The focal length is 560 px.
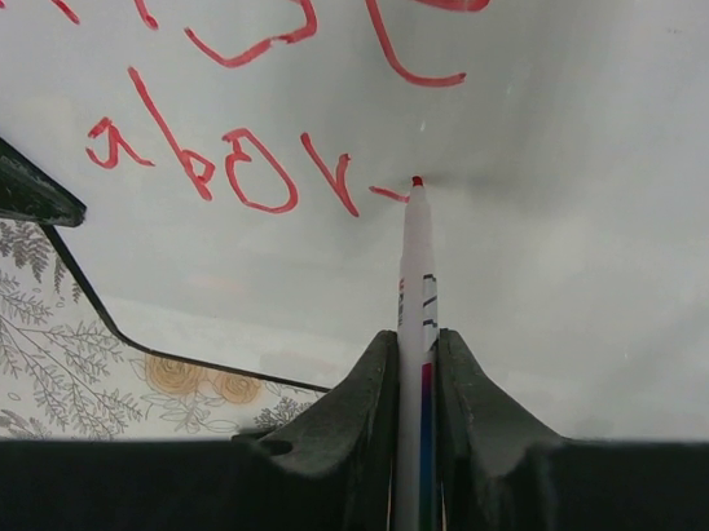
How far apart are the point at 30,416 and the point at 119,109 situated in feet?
0.913

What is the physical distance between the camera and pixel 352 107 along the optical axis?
16.1 cm

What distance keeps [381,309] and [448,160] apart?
0.097 metres

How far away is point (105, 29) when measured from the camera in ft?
0.526

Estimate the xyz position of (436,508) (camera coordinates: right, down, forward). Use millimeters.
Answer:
(15, 43, 97)

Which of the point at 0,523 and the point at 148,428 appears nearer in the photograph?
the point at 0,523

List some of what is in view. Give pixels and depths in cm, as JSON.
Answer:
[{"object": "white marker", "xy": [417, 262], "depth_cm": 14.9}]

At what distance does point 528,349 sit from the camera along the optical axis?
9.76 inches

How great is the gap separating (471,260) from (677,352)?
0.102 m

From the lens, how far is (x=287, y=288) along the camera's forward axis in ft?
0.820

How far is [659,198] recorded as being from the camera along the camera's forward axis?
15.9 centimetres

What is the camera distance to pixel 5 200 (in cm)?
22.3

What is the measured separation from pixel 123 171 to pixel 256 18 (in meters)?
0.090

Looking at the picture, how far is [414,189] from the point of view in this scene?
6.95 inches

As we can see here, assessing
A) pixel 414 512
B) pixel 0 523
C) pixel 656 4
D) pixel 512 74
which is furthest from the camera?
pixel 512 74

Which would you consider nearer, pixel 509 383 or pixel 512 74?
pixel 512 74

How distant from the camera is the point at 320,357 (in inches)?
11.84

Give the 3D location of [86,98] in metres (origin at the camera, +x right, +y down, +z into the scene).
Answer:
(-0.082, -0.051, 0.184)
